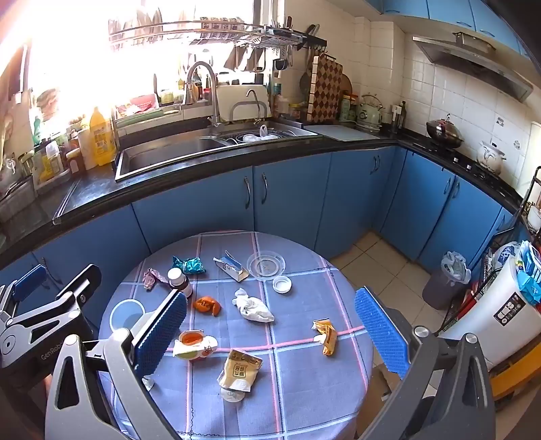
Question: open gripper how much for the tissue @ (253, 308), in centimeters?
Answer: 4.8 centimeters

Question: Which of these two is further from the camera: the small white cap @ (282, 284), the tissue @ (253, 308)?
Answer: the small white cap

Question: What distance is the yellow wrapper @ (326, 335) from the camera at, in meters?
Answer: 0.319 meters

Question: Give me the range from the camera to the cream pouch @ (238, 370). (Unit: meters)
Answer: 0.271 meters

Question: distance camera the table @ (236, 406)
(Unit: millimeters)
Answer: 236 millimeters

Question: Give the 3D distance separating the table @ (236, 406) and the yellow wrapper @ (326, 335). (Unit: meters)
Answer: 0.197 meters

